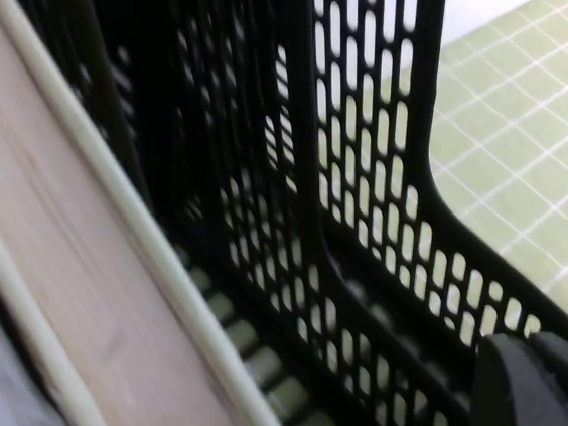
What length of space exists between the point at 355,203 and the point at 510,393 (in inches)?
12.86

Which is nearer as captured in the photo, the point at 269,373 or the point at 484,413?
the point at 484,413

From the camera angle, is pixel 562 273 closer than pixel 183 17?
No

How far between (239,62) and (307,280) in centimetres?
14.3

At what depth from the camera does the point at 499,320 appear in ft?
1.21

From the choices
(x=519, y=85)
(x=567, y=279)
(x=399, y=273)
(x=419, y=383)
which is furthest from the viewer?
(x=519, y=85)

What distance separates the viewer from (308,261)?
15.37 inches

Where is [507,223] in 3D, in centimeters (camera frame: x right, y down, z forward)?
(19.7, 0.9, 54.2)

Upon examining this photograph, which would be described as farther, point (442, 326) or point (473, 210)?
point (473, 210)

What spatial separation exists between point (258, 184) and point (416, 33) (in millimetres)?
138

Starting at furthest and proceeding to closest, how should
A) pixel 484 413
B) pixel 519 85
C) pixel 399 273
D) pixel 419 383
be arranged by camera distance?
pixel 519 85, pixel 399 273, pixel 419 383, pixel 484 413

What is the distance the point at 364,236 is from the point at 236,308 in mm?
105

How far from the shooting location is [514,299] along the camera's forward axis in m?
0.38

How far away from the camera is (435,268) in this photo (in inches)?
16.38

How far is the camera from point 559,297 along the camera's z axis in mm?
496

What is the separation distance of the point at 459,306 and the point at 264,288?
13.4 centimetres

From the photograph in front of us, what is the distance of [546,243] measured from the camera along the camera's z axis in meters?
0.53

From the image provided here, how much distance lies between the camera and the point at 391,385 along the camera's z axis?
36.0 cm

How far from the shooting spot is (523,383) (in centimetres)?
9.3

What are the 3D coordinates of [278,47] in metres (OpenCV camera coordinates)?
(-0.003, -0.090, 0.335)

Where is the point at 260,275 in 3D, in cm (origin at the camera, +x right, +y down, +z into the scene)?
(-1.7, 4.5, 44.2)

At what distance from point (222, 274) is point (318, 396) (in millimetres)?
114

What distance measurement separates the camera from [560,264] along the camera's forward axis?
1.708 feet
